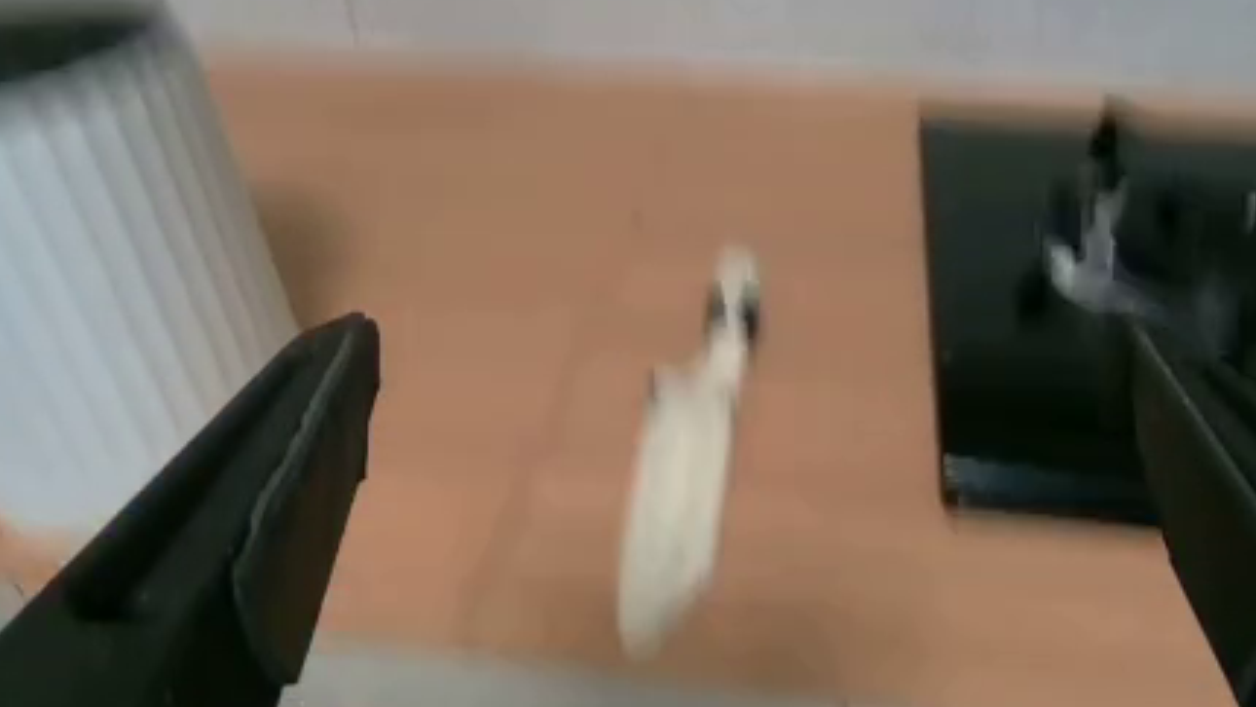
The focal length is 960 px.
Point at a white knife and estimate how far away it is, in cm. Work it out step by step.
Position in the image: (684, 495)
Endpoints: (639, 444), (728, 460)
Size in pixels = sqrt((728 - 639)^2 + (460 - 444)^2) = 90 px
Real size: about 4.2 cm
Depth = focal length * real size / size in pixels = 960 * 4.2 / 90 = 44.8 cm
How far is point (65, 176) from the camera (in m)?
0.35
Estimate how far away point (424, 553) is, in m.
0.41
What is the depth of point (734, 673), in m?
0.37
